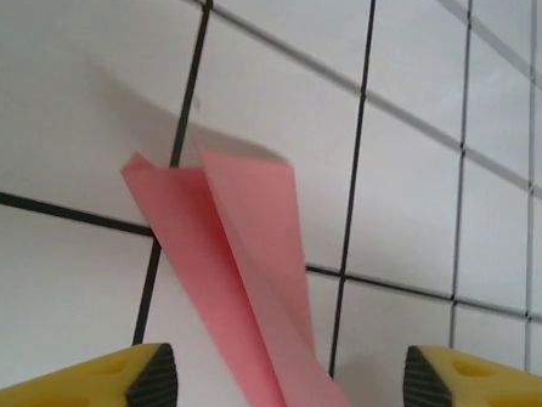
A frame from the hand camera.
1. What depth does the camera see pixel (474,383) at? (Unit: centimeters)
7.3 cm.
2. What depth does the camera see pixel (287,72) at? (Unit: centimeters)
23.0 cm.
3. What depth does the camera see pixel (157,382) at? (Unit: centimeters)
8.5 cm.
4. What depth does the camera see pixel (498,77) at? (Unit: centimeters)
36.0 cm.
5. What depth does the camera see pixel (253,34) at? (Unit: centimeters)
21.9 cm.
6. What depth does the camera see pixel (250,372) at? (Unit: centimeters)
20.3 cm.
